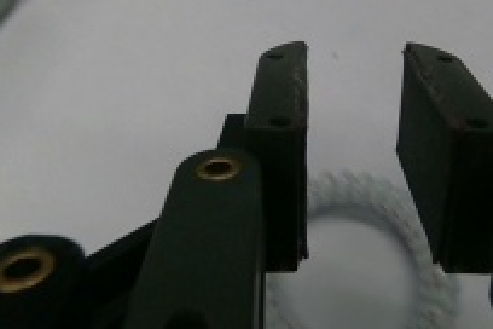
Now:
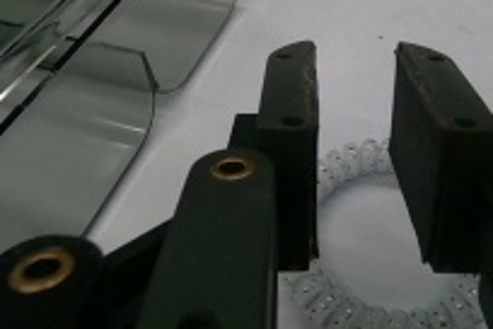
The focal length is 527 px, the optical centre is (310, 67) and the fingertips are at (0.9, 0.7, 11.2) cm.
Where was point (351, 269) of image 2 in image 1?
[310, 310]
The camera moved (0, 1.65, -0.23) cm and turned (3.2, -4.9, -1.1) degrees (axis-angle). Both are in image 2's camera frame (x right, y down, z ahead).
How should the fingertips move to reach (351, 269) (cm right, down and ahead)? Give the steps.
In image 1: (310, 310)
Lens distortion: small
Without the rotation = (310, 310) rotated by (-3.2, 4.9, 1.1) degrees = (351, 348)
Parallax in y = 348 − 269 = 79 px
Pixels from centre = 348 − 67 = 281 px
Depth = (focal length × move down − pixels from centre × move ahead) ÷ parallax = (527 × 1.65 − 281 × (-0.23)) ÷ 79 = (869.55 − (-64.63)) ÷ 79 = 934.18 ÷ 79 = 11.8 cm
Right of the camera = (x − centre x) × depth ÷ focal length = (351 − 310) × 11.8 ÷ 527 = 0.9 cm
Down from the camera = (y − centre y) × depth ÷ focal length = (269 − 67) × 11.8 ÷ 527 = 4.5 cm
From the fingertips = (right, down, depth) − fingertips = (0.9, 4.5, 11.8) − (0.9, 0.7, 11.2) = (0.0, 3.8, 0.6) cm
Between the fingers? no
